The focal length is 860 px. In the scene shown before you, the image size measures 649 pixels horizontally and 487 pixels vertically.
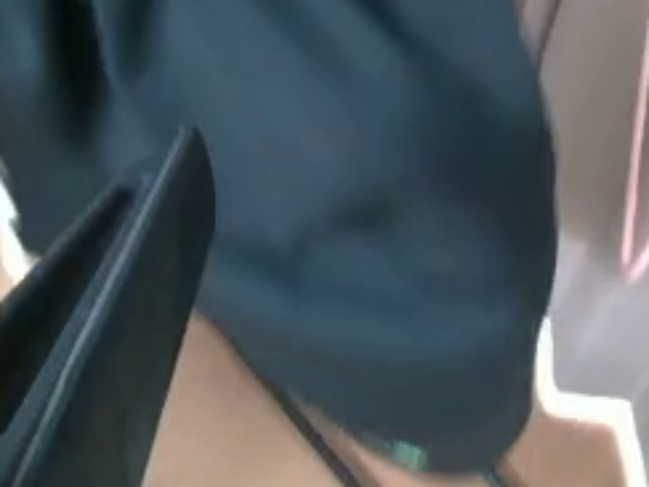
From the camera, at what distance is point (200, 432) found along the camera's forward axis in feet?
4.01

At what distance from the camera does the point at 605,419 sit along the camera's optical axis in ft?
4.03

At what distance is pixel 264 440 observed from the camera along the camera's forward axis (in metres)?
1.21

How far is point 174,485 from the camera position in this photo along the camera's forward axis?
3.923 feet

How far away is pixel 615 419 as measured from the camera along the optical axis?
47.58 inches

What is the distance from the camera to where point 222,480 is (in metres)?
1.19

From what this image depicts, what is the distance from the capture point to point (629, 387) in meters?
1.15

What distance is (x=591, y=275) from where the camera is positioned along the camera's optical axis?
1.07 meters

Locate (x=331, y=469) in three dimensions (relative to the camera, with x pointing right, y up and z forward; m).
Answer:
(0.013, -0.306, 1.184)

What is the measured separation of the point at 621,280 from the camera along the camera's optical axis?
1.02 m
